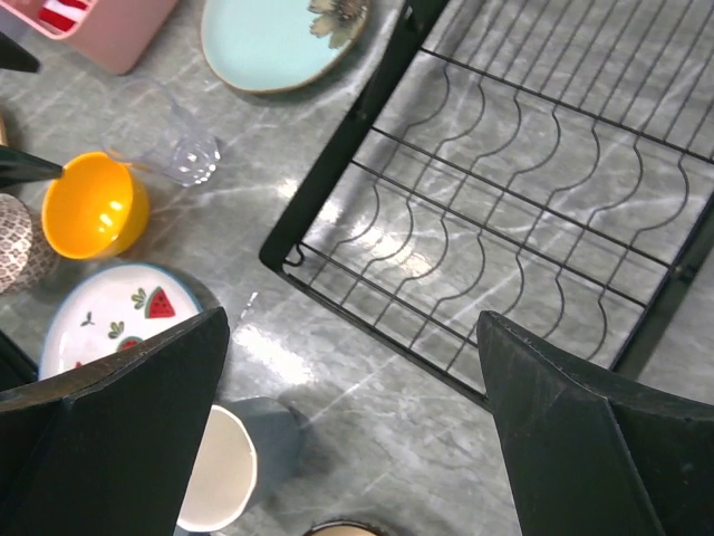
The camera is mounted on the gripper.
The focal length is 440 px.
For this image, determine the depth of the surface at (296, 300). Answer in m. -> 0.427
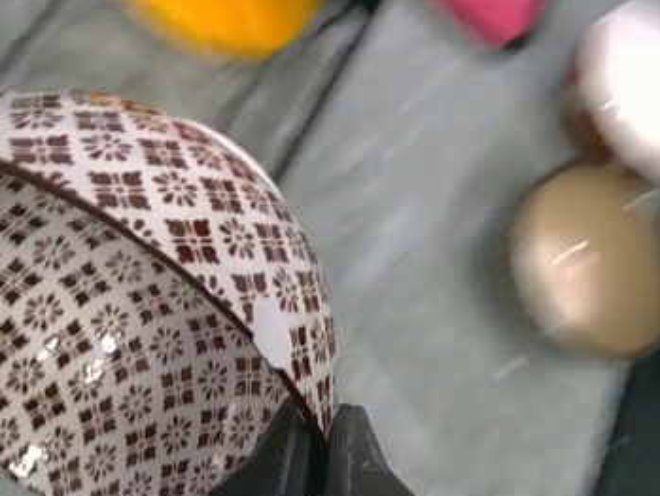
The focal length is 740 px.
For this image, determine the depth of the surface at (150, 29). Answer in m. -> 0.404
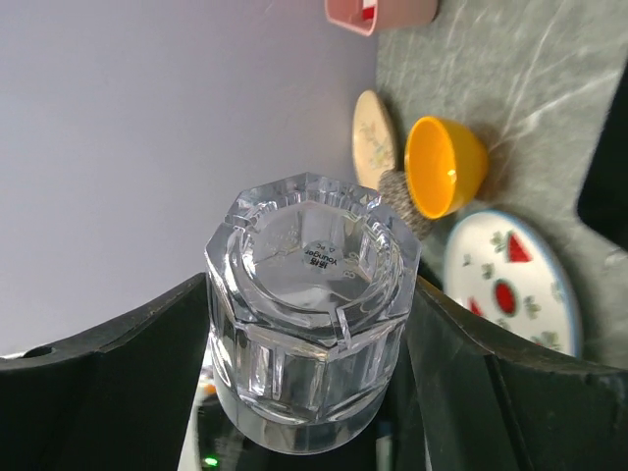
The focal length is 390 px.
For this image, determine the depth of the surface at (474, 268). Answer in m. -> 0.457
